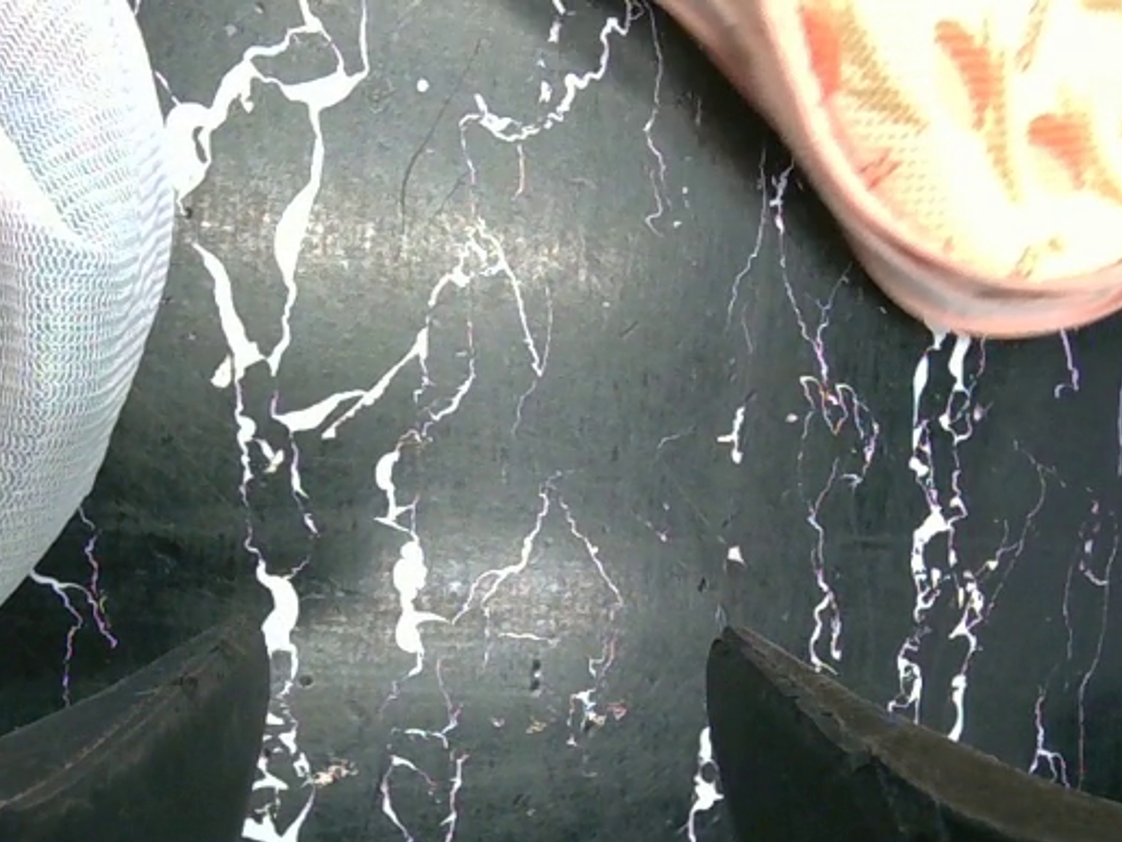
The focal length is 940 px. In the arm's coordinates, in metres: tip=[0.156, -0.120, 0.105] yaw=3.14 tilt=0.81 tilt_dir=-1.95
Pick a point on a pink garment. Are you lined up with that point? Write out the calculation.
Pink garment: pixel (973, 114)
Where the gripper would land, going straight down: (354, 554)
Offset right in the image: about 0.159 m
Offset up in the image: about 0.113 m
Image right, in the arm's axes = (cos(yaw), sin(yaw)) = (cos(3.14), sin(3.14)) = (-1.000, 0.002)
Image up, in the arm's axes = (-sin(yaw), cos(yaw)) = (-0.002, -1.000)
Move = offset right * image right + offset up * image up = 0.159 * (-1.000, 0.002) + 0.113 * (-0.002, -1.000) = (-0.159, -0.113) m
Goal = tip + move = (0.156, -0.120) + (-0.159, -0.113) = (-0.003, -0.233) m
Length of the move = sqrt((-0.159)^2 + (-0.113)^2) = 0.195 m
Lined up (within 0.02 m)? 0.195 >= 0.02, so no
